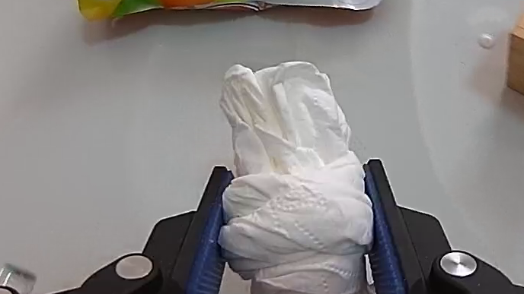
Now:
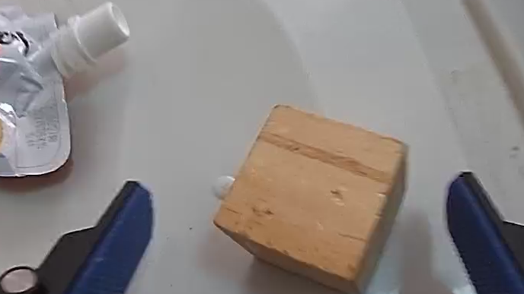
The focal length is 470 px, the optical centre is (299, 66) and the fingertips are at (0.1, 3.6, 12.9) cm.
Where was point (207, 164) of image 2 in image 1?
[476, 27]
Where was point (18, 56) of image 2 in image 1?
out of view
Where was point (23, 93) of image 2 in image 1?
out of view
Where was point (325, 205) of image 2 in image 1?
out of view
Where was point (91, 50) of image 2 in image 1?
out of view
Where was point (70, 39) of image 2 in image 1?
out of view
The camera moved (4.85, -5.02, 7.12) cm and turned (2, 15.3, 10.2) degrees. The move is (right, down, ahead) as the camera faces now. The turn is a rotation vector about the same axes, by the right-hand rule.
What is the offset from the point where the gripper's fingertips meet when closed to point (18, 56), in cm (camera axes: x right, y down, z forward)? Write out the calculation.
Same point in image 1: out of view, so can't triangulate
Estimated depth ≈ 14.0 cm
Right of the camera ≈ -9.6 cm
Down from the camera ≈ -0.3 cm
Offset = (right, down, depth) - fingertips = (-9.6, -0.3, 14.0) - (0.1, 3.6, 12.9) = (-9.7, -3.9, 1.1) cm
Between the fingers? no
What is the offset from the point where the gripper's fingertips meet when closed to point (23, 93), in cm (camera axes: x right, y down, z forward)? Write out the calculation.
Same point in image 1: out of view, so can't triangulate
Estimated depth ≈ 13.6 cm
Right of the camera ≈ -9.1 cm
Down from the camera ≈ 0.9 cm
Offset = (right, down, depth) - fingertips = (-9.1, 0.9, 13.6) - (0.1, 3.6, 12.9) = (-9.2, -2.7, 0.7) cm
Between the fingers? no
